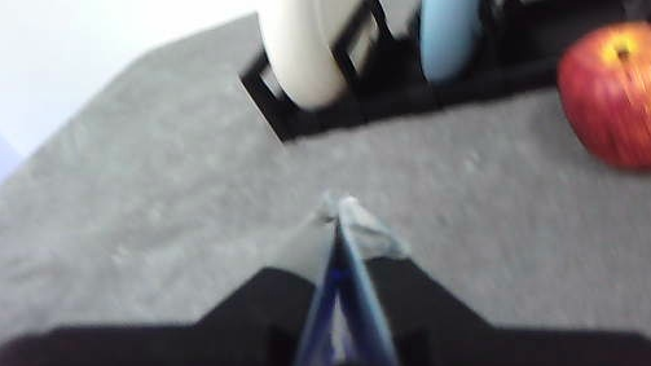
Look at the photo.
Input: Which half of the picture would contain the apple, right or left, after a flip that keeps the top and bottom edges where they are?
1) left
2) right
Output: 1)
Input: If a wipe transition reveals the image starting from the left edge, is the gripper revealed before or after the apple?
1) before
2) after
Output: 1)
